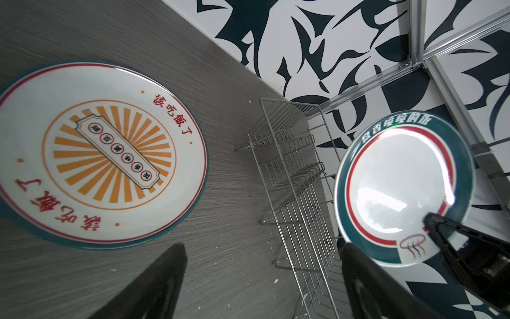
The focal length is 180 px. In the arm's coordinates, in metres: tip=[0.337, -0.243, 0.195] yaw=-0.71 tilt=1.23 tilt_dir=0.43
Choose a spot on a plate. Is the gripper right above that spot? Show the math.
Plate: at (103, 156)
Spot straight below the gripper: (129, 266)
Error right in the image: about -0.063 m
Error up in the image: about 0.098 m
Image right, in the arm's axes = (cos(yaw), sin(yaw)) = (cos(-0.71), sin(-0.71)) = (0.758, -0.652)
Image up, in the arm's axes = (-sin(yaw), cos(yaw)) = (0.652, 0.758)
Move = error right * image right + error up * image up = -0.063 * (0.758, -0.652) + 0.098 * (0.652, 0.758) = (0.016, 0.115) m
Goal = tip + move = (0.337, -0.243) + (0.016, 0.115) = (0.353, -0.128) m
Length of the move = sqrt(0.016^2 + 0.115^2) = 0.116 m
Lined up (within 0.02 m)? 0.116 >= 0.02, so no
